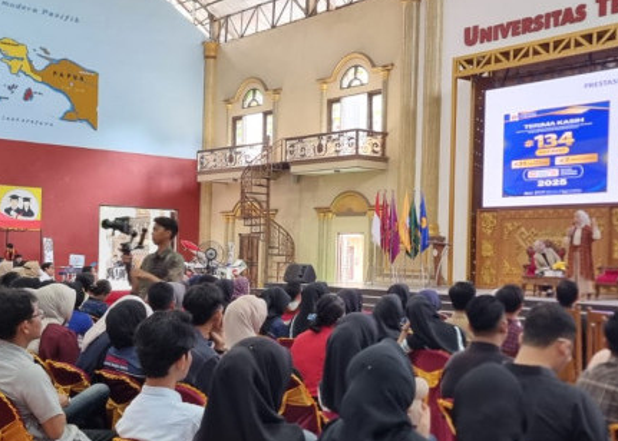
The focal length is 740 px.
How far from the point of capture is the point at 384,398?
5.70ft

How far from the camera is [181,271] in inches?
200

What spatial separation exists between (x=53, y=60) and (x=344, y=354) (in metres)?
14.5

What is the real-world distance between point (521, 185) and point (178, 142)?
9.15m

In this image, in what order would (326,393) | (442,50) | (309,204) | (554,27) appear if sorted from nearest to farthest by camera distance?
1. (326,393)
2. (554,27)
3. (442,50)
4. (309,204)

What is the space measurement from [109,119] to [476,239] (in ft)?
29.5

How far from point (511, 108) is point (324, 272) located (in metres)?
5.37

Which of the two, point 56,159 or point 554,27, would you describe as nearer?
point 554,27

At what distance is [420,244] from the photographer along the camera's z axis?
39.4 feet

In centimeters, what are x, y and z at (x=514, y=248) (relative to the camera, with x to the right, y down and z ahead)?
(330, 45, 1168)

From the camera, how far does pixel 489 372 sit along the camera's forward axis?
1482 millimetres

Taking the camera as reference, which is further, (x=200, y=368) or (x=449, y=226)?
(x=449, y=226)

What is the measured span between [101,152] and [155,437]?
15.0m

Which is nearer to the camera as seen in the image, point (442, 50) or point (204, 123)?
point (442, 50)

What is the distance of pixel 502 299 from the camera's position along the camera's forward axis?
14.2ft

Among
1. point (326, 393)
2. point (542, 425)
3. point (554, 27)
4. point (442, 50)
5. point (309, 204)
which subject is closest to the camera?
point (542, 425)

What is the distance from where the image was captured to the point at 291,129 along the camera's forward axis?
16154mm

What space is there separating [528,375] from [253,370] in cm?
86

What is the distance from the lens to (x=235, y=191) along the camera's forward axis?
57.0ft

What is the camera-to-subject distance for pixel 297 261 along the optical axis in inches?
622

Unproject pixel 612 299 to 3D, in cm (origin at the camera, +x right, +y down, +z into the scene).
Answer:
(368, 96, 870)

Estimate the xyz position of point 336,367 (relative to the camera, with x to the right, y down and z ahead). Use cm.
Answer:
(12, 62, 311)

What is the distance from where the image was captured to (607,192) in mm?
10414
